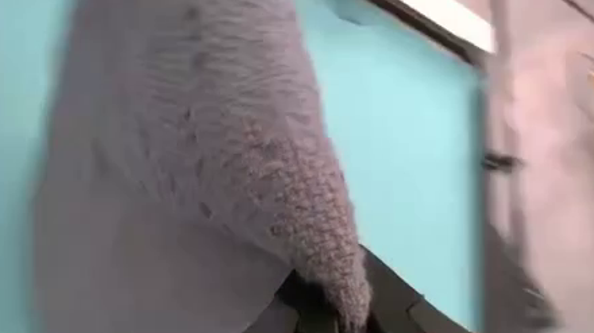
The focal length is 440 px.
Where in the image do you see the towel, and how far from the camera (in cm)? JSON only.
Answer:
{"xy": [342, 297], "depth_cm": 8.0}

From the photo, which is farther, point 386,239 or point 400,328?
point 386,239

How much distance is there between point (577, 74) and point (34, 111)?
135.52 inches

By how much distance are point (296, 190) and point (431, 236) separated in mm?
551

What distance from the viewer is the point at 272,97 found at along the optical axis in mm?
102

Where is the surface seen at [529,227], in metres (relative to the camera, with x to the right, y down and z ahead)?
(1.164, 0.305, 2.189)

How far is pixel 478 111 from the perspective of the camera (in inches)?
30.15

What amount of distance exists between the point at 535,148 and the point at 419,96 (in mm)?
2108

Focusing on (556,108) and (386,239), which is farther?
(556,108)

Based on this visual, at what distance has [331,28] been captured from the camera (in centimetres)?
64.9

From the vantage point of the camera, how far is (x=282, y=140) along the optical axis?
3.82 inches

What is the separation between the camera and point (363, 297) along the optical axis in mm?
75

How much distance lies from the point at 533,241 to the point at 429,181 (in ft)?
6.065

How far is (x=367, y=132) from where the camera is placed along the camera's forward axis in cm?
61.1

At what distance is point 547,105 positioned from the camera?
8.862 feet

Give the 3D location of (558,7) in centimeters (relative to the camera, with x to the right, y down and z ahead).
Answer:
(190.1, -115.8, 325.9)

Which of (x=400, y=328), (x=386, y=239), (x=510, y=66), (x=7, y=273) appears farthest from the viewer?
(x=510, y=66)

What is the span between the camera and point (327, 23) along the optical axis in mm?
649
